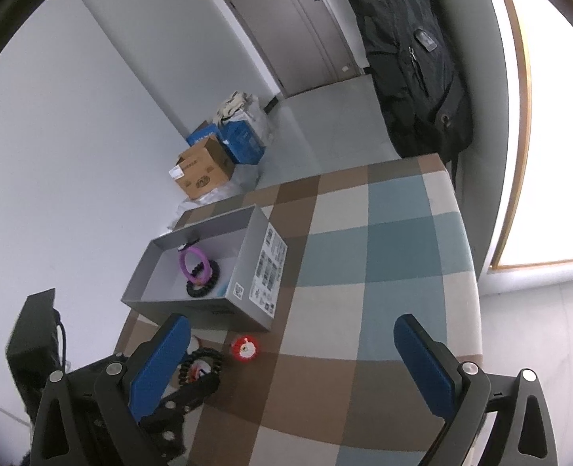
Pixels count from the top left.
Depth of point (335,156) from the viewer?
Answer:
I'd say 1.133 meters.
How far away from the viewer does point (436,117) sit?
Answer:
Maybe 0.290 meters.
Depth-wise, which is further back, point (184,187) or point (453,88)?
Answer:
Looks like point (184,187).
